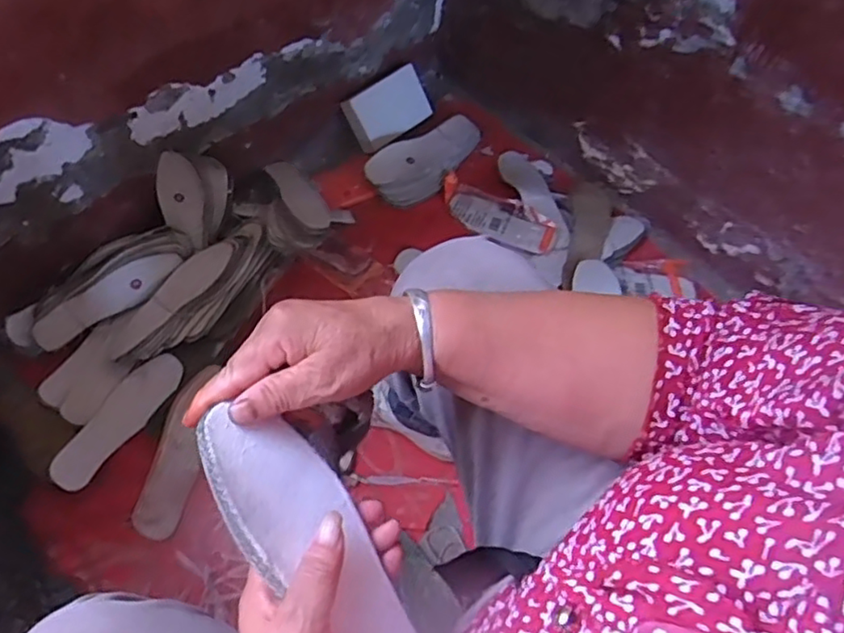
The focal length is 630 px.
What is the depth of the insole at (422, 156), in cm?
111.4
